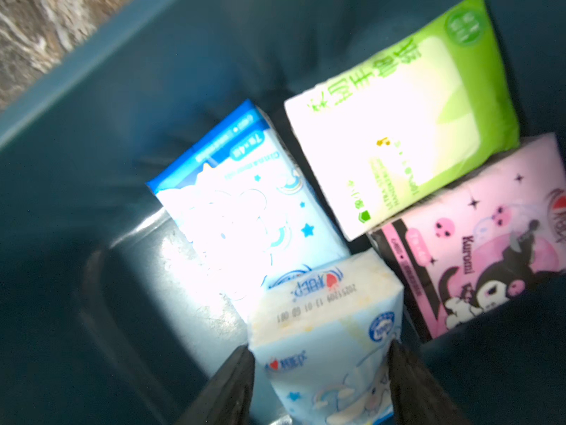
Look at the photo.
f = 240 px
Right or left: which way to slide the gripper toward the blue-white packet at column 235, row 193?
left
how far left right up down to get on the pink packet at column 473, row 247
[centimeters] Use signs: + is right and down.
+5.6, -4.0
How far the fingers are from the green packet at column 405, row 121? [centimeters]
8.7
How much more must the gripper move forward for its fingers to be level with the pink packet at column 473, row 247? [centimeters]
1.1
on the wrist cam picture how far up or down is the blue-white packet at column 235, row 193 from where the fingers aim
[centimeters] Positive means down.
-5.5
